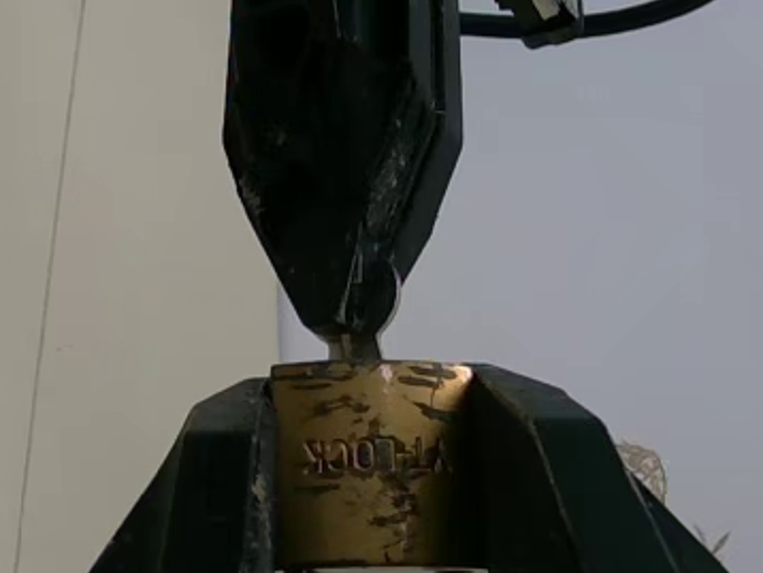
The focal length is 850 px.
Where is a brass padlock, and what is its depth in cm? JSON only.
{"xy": [374, 495], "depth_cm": 9.1}
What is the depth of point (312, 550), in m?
0.091
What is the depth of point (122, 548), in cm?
7.0
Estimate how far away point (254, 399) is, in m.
0.094
